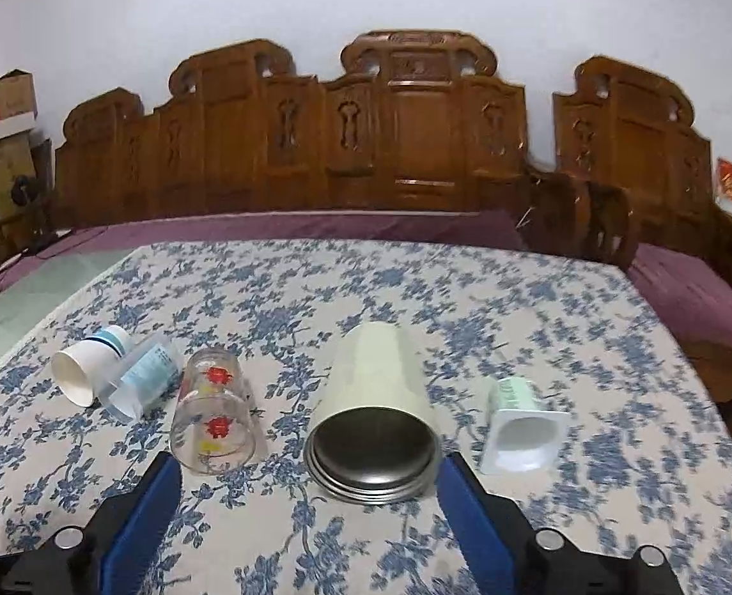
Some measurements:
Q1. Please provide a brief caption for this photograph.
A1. Assorted containers on a floral tablecloth

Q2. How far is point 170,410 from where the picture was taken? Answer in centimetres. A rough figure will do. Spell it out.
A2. Thirty-four centimetres

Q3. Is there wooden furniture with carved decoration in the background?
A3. Yes, there is.

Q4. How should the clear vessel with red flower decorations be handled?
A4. It should be grasped gently around its sides, as it may be breakable and could roll.

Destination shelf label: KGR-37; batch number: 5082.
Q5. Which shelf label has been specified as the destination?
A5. The specified destination shelf label is KGR-37.

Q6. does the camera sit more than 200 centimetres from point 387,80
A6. No

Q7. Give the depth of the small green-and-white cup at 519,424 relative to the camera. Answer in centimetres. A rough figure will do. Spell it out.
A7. Twenty-six centimetres

